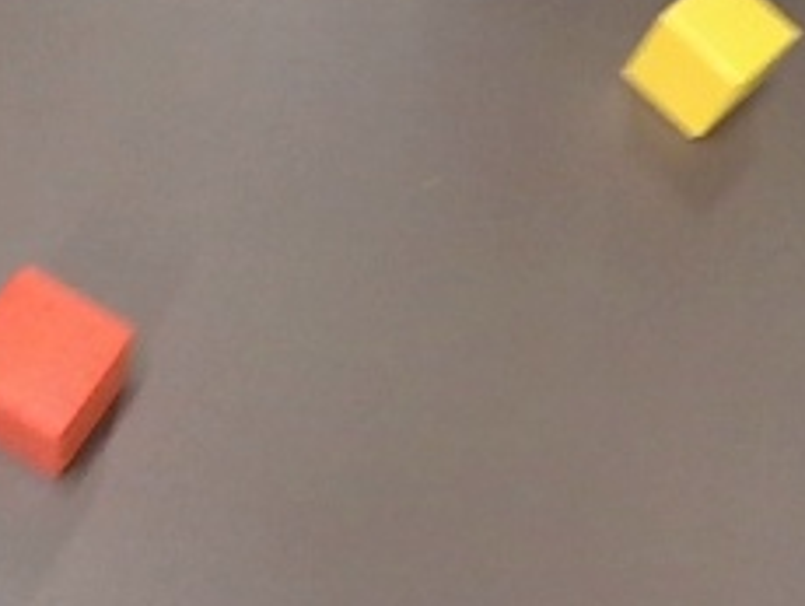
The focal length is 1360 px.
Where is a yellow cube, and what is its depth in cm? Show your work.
Position in the image: (712, 43)
Edge pixels: (666, 12), (751, 90)
Apparent size = √((751 − 666)² + (90 − 12)²) = 115 px
Real size ≈ 5.3 cm
Distance = focal length × real size ÷ apparent size = 1360 × 5.3 ÷ 115 = 62.7 cm
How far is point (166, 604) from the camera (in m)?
0.516
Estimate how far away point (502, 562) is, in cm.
55.3
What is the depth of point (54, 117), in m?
0.589
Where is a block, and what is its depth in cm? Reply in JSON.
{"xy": [36, 373], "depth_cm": 49.6}
